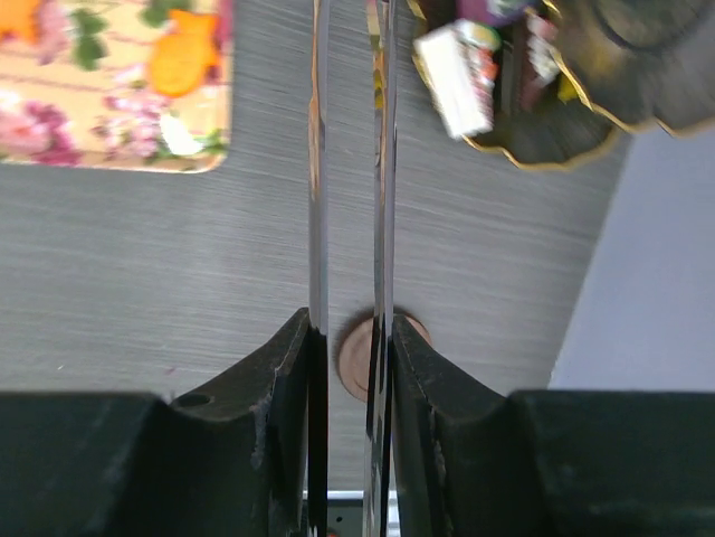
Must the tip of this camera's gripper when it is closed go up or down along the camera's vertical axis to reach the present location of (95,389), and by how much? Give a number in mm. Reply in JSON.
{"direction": "down", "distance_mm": 79}

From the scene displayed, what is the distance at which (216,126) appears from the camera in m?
0.316

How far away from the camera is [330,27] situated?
0.325 metres

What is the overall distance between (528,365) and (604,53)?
1.018 feet

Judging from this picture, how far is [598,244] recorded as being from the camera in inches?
17.59

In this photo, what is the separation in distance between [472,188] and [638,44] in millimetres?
158

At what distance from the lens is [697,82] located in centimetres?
26.7

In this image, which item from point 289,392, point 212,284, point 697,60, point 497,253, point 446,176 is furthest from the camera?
point 497,253

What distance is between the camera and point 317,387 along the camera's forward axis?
0.408ft

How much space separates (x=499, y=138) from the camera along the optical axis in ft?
1.154

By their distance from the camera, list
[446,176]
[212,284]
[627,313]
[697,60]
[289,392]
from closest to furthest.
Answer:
[289,392] → [697,60] → [212,284] → [446,176] → [627,313]

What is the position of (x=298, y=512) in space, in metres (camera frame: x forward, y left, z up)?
(0.094, 0.013, -0.053)

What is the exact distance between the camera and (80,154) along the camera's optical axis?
294mm

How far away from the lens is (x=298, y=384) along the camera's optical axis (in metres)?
0.097

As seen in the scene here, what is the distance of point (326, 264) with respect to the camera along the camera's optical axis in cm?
36.2

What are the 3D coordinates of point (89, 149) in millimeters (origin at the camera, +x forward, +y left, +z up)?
(299, 186, 82)

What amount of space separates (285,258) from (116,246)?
0.412 ft

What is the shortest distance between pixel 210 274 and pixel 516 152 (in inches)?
10.46

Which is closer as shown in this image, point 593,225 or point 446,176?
point 446,176

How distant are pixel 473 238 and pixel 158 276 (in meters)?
0.271

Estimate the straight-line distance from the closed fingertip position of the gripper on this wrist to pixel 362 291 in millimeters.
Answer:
238

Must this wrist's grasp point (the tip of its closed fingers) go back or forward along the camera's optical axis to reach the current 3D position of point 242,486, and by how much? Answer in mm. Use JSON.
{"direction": "back", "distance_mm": 91}

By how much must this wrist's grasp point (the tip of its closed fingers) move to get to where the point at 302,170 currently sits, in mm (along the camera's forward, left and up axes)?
(197, 42, 95)

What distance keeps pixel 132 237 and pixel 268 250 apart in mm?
101

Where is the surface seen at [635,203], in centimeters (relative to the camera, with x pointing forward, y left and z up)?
(44.6, -28.4, 6.7)

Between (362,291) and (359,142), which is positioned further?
(362,291)

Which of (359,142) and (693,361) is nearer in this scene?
(359,142)
